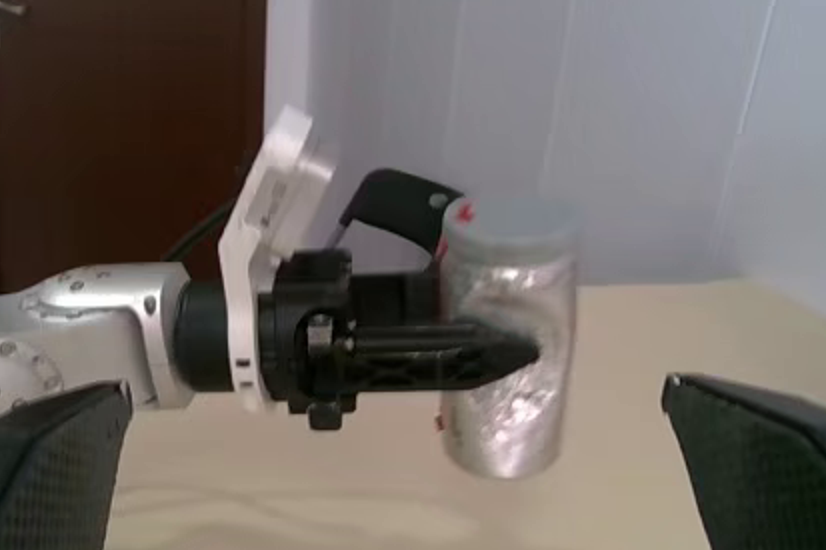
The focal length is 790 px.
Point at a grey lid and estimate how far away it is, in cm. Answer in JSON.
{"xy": [509, 229], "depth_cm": 28.3}
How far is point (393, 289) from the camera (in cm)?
30.9
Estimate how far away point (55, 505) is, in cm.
7.7
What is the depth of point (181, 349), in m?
0.299
